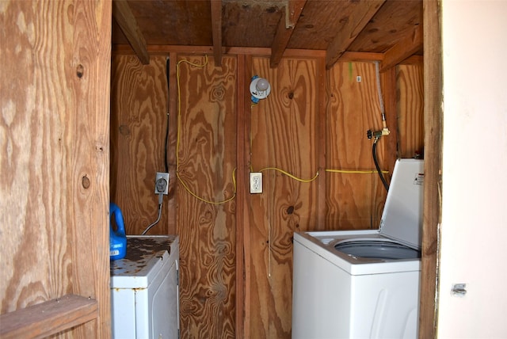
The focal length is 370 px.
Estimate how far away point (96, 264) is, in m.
1.134
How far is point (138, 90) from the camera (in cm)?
239.8
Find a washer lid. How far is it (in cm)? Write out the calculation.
Pixel: (405, 203)
Edges: (401, 241), (409, 159)
Span in the image = √((409 - 401)² + (241 - 159)²) = 82 px
True span ≈ 45.5 cm
Depth = focal length · true span / span in the image = 370 · 45.5 / 82 = 205.3 cm
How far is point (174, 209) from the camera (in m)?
2.380
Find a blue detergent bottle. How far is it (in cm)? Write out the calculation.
Pixel: (116, 234)
Edges: (114, 203), (118, 258)
Span in the image = √((118 - 114)² + (258 - 203)²) = 55 px
True span ≈ 24.3 cm
Depth = focal length · true span / span in the image = 370 · 24.3 / 55 = 163.5 cm
